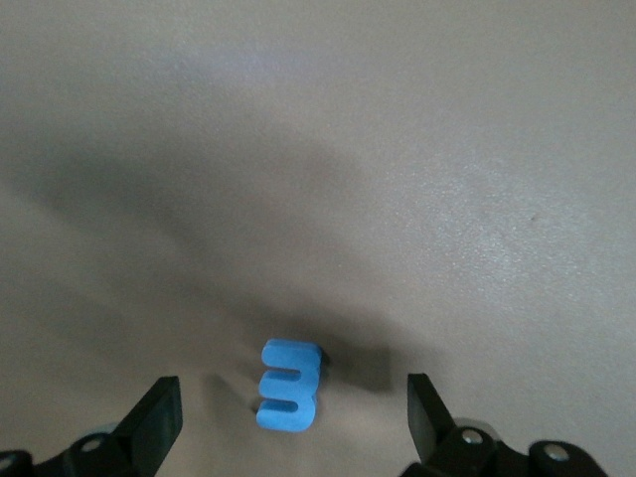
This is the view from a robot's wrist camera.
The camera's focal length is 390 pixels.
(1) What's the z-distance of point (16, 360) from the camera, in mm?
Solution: 167 mm.
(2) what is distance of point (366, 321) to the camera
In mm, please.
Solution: 158 mm.
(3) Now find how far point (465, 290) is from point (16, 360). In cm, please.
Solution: 19.5 cm.
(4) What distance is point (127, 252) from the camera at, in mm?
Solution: 159 mm.
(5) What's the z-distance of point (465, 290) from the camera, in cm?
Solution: 15.5 cm.
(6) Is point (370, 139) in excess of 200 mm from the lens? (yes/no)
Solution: No.
